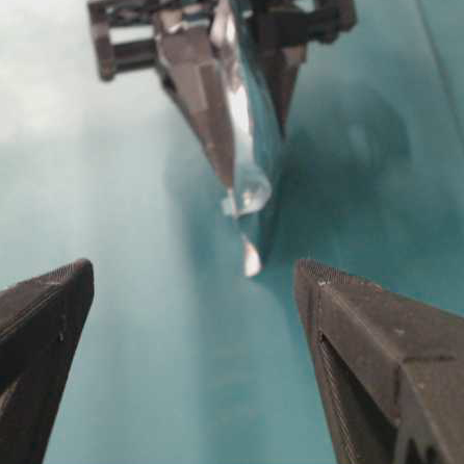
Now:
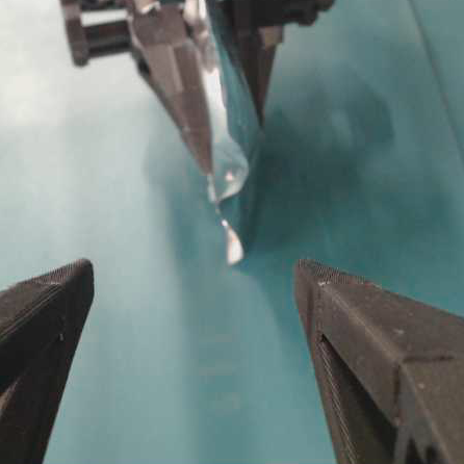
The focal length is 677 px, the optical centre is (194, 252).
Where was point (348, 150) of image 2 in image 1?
[362, 165]
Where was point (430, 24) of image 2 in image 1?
[444, 43]
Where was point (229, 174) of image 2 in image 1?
[250, 190]
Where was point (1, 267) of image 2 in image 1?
[19, 274]
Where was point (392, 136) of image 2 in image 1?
[407, 153]
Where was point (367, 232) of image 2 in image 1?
[381, 246]
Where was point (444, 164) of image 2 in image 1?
[458, 181]
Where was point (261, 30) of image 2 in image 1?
[285, 50]
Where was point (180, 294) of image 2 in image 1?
[196, 304]
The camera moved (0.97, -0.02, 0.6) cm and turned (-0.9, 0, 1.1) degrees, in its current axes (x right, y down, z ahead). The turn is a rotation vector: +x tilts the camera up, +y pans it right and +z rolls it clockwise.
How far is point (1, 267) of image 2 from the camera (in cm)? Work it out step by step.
Match in image 1: (19, 274)
Lens distortion: small
Corrected for the turn = (19, 274) rotated by (0.9, 0, -1.1) degrees = (19, 267)
Shift in x = 19 - 1 = 18 px
Pixels from centre = 19 - 194 = -175 px
Depth = (focal length · move right - pixels from centre · move ahead) / shift = (677 · 0.97 - (-175) · 0.6) / 18 = (656.69 - (-105)) / 18 = 761.69 / 18 = 42.3 cm
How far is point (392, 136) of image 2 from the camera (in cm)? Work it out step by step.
Match in image 1: (407, 153)
Lens distortion: small
Corrected for the turn = (407, 153) rotated by (0.9, 0, -1.1) degrees = (405, 138)
Shift in x = 405 - 392 = 13 px
Pixels from centre = 405 - 194 = 211 px
Depth = (focal length · move right - pixels from centre · move ahead) / shift = (677 · 0.97 - 211 · 0.6) / 13 = (656.69 - 126.6) / 13 = 530.09 / 13 = 40.8 cm
